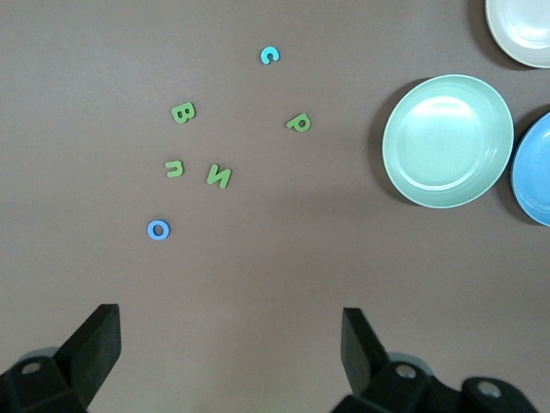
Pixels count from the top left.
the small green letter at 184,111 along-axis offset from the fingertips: 401 millimeters.
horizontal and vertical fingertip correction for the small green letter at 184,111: 94 millimeters left; 133 millimeters up.
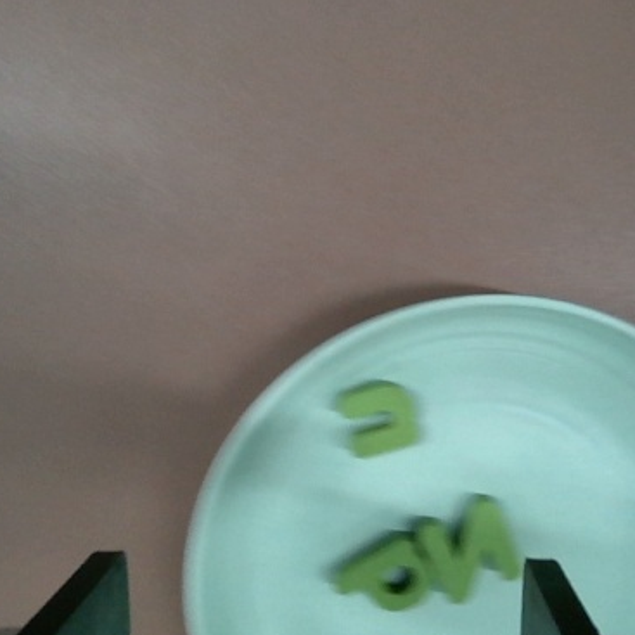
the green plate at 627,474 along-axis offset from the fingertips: 71 millimeters.
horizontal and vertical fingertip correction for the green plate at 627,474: 101 millimeters right; 7 millimeters up.
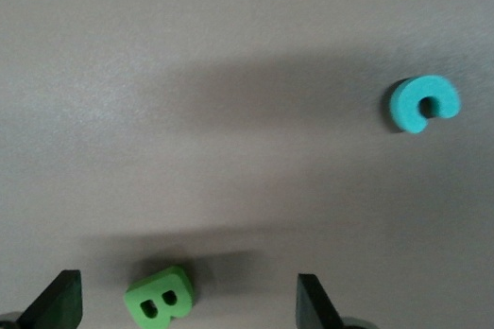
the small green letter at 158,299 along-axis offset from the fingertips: 9 millimeters.
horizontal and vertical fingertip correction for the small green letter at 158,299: 16 millimeters left; 8 millimeters down.
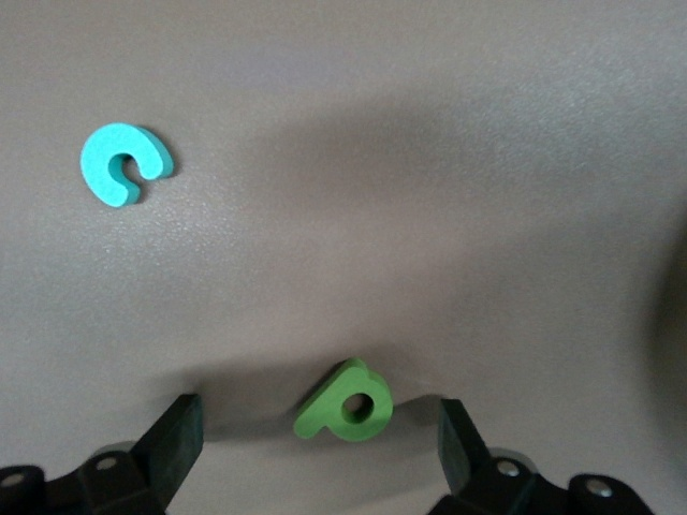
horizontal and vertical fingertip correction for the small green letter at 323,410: 3 millimeters right; 14 millimeters up.
